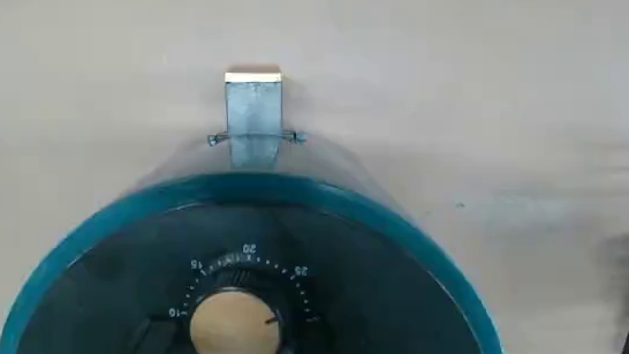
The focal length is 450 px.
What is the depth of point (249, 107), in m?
0.28
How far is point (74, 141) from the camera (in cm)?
42.4
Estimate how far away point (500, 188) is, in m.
0.42
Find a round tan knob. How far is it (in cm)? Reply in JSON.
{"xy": [233, 328], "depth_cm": 14.7}
